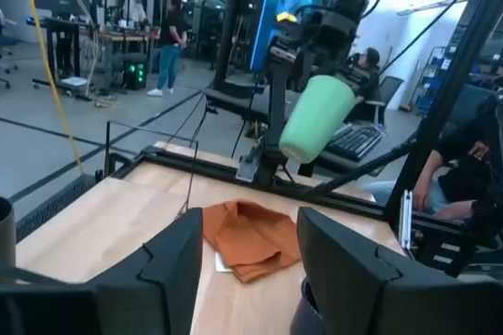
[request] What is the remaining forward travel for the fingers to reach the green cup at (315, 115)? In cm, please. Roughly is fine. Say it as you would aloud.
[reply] thirty-five centimetres
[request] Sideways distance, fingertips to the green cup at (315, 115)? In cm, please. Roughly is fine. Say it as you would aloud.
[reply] right by twelve centimetres
